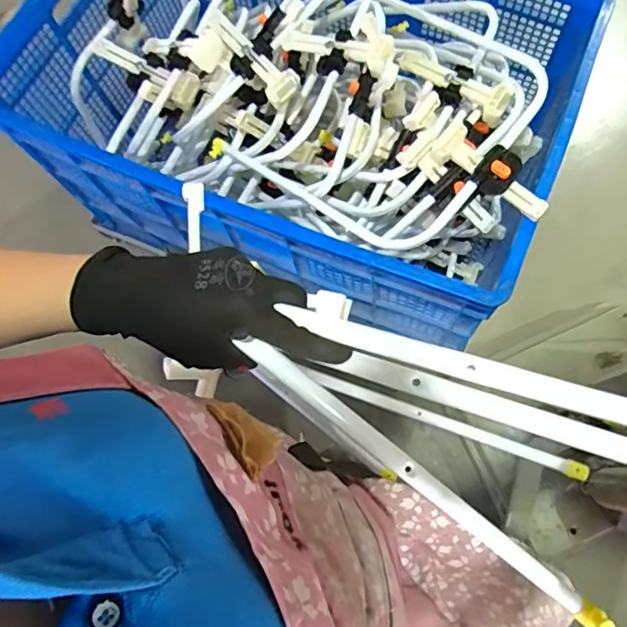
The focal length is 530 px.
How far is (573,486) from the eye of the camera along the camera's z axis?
46.25 inches

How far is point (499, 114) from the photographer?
0.85 meters

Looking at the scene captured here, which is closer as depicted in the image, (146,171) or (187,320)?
(187,320)

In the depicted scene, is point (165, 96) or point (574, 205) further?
point (574, 205)

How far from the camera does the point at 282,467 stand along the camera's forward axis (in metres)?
0.34

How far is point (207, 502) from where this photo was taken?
23.0cm

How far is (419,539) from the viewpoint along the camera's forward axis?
679 mm

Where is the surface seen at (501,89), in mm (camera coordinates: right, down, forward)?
(312, -372, 841)

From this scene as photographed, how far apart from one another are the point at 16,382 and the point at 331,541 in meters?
0.22

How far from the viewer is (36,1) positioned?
960 mm

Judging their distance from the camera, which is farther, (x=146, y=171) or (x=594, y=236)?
(x=594, y=236)

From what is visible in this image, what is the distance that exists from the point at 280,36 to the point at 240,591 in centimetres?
93.7

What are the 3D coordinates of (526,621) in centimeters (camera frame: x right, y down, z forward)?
(23.6, 33.9, 58.8)

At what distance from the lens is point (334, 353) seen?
0.36 m

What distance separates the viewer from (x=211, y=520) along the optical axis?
22.6cm

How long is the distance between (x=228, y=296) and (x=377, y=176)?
2.050 ft

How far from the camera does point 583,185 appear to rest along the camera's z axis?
1479 mm

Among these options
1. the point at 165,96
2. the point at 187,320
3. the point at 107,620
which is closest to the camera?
the point at 107,620

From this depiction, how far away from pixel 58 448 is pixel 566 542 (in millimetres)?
1258

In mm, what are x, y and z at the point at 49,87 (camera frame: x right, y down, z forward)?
(-540, -469, 1124)

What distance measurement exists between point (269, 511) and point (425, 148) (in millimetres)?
691

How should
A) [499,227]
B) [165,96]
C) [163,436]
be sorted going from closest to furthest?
1. [163,436]
2. [165,96]
3. [499,227]

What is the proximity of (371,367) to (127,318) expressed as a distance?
0.16m
